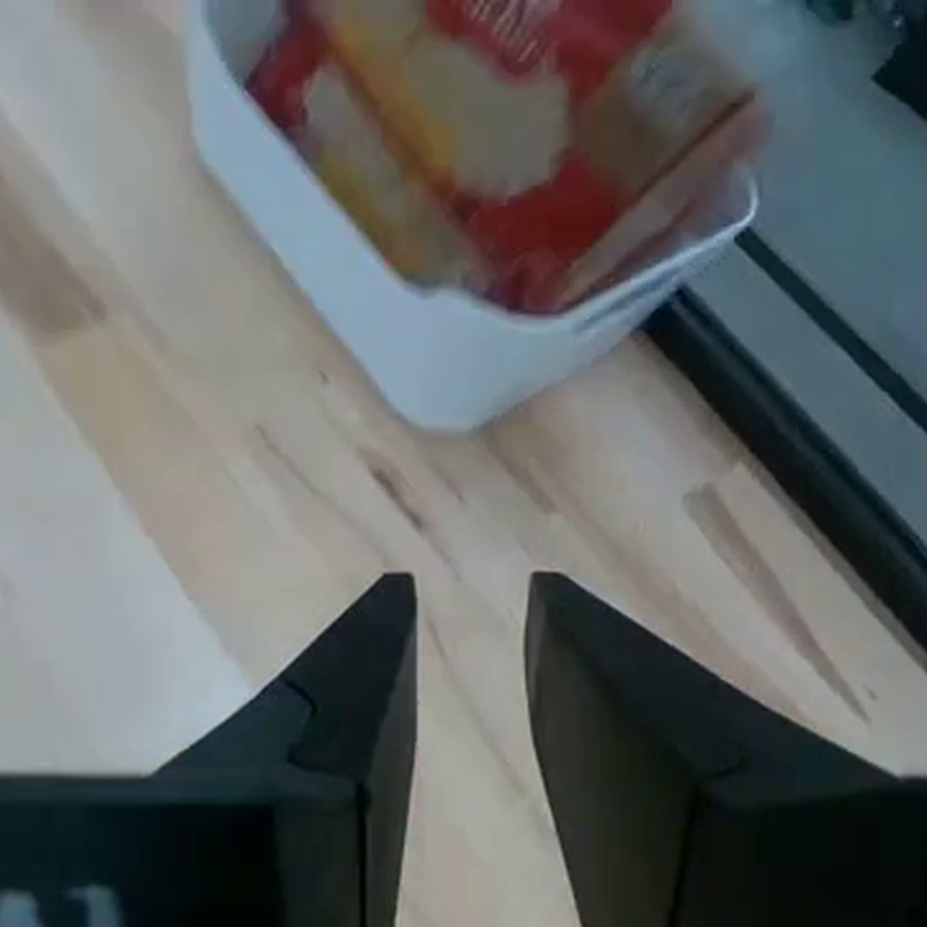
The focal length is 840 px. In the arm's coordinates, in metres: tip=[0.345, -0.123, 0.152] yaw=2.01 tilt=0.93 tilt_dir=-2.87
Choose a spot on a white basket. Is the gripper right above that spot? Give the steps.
White basket: at (454, 356)
Going straight down, the gripper lands at: (315, 803)
Error right in the image ≈ 0.033 m
Error up in the image ≈ 0.131 m
Image right, in the arm's axes = (cos(yaw), sin(yaw)) = (cos(2.01), sin(2.01)) = (-0.425, 0.905)
Image up, in the arm's axes = (-sin(yaw), cos(yaw)) = (-0.905, -0.425)
Move = error right * image right + error up * image up = 0.033 * (-0.425, 0.905) + 0.131 * (-0.905, -0.425) = (-0.133, -0.026) m
Goal = tip + move = (0.345, -0.123) + (-0.133, -0.026) = (0.212, -0.149) m
Distance to move = sqrt((-0.133)^2 + (-0.026)^2) = 0.136 m
Lined up (within 0.02 m)? 0.136 >= 0.02, so no
